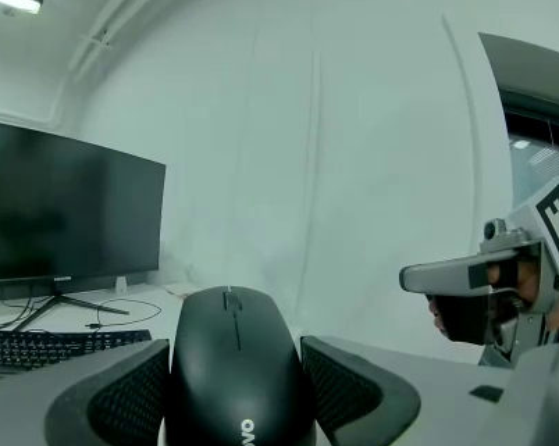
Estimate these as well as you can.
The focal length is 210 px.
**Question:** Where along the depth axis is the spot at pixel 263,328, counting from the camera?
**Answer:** The camera is 97 mm from the spot at pixel 263,328.

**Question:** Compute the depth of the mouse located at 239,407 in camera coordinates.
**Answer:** Around 60 mm.

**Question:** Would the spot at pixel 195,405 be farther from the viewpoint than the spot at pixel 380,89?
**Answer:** nope

